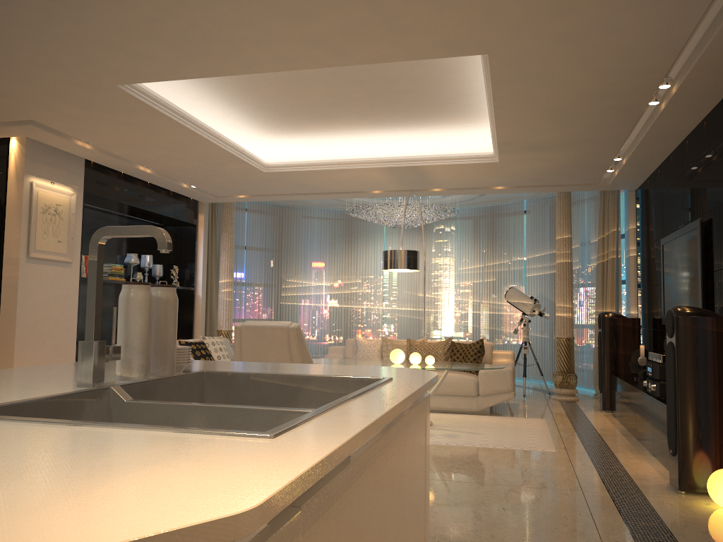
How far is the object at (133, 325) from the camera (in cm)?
135.8
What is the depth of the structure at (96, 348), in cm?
122.7
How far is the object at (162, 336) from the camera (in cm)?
146.1
